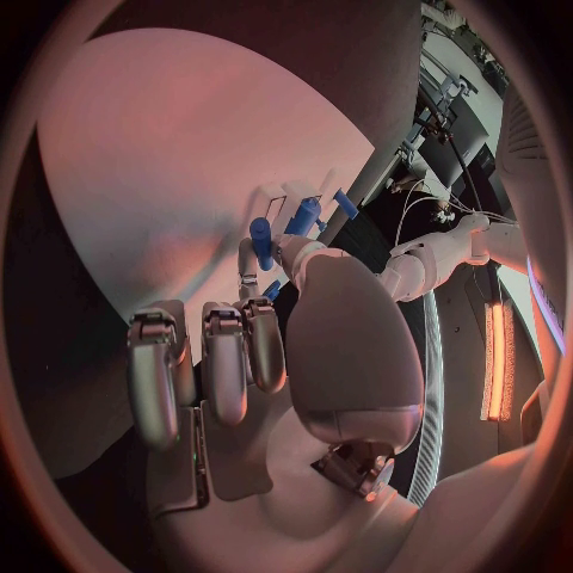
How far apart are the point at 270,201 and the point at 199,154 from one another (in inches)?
2.18

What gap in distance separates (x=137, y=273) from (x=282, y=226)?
115 millimetres

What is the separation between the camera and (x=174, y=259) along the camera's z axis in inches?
3.41

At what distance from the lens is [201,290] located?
136mm

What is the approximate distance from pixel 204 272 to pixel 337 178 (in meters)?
0.182

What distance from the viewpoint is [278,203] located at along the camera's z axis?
113 millimetres

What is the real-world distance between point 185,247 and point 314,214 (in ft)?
0.341

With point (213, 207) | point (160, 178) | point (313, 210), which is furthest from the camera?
point (313, 210)

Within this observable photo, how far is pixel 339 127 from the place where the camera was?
0.374ft

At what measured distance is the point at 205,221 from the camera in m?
0.088

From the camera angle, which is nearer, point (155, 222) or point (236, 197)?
point (155, 222)

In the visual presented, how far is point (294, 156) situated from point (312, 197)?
3.5 cm

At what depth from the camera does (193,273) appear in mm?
112

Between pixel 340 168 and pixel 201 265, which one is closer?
pixel 201 265

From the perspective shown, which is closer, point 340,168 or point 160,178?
point 160,178

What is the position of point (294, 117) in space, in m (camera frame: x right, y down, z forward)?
(0.008, -0.083, 0.077)

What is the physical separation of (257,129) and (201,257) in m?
0.077

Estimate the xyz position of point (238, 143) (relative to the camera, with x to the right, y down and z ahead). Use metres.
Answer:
(-0.022, -0.058, 0.067)

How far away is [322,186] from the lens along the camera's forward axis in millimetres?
177

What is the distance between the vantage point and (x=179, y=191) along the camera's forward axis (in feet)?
0.201

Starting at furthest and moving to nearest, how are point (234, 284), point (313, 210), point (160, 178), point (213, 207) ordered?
1. point (234, 284)
2. point (313, 210)
3. point (213, 207)
4. point (160, 178)

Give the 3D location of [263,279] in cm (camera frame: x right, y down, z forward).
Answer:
(-3.2, -0.9, 27.3)

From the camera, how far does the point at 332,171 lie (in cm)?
16.7
